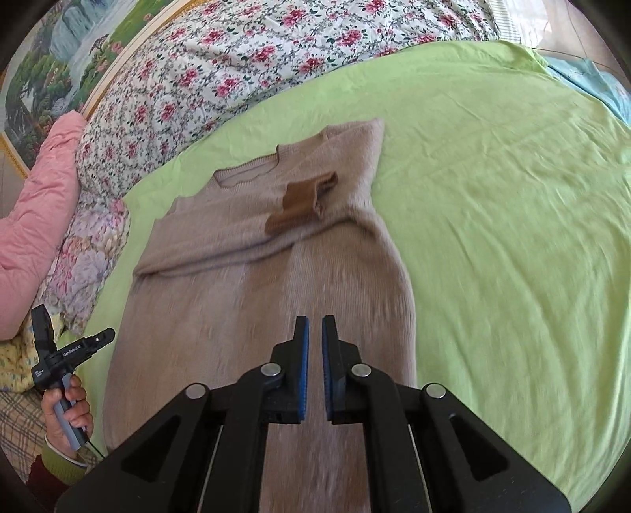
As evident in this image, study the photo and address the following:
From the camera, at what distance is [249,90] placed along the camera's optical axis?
42.9cm

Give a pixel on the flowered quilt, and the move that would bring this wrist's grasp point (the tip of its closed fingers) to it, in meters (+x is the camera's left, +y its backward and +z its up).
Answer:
(237, 67), offset (0.169, -0.261, 0.460)

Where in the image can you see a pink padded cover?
(43, 205)

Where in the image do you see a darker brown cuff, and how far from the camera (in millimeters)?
(300,205), 249 millimeters

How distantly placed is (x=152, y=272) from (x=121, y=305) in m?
0.19

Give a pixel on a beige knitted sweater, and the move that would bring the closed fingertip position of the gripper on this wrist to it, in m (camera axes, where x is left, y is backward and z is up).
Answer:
(256, 276), offset (0.063, -0.132, 0.017)

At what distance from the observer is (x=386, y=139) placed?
0.933ft

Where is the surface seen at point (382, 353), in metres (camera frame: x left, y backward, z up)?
(-0.043, -0.137, -0.058)

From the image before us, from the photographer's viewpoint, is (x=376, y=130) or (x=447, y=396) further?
(x=376, y=130)

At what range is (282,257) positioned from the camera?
0.821 ft

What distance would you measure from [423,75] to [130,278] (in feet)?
2.67

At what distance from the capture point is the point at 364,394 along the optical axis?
68mm

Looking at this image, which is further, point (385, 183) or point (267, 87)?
point (267, 87)

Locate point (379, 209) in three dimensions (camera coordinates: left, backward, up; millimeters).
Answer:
(-62, -220, 47)

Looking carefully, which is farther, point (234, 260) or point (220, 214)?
point (220, 214)

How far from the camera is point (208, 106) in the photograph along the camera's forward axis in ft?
1.46

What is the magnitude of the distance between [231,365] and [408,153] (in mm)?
298

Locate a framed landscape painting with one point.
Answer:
[59, 59]

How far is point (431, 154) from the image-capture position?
227 millimetres

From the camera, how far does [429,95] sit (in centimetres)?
31.6

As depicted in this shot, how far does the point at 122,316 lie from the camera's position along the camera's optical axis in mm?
399

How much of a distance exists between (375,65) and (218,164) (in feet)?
1.41

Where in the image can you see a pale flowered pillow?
(91, 257)
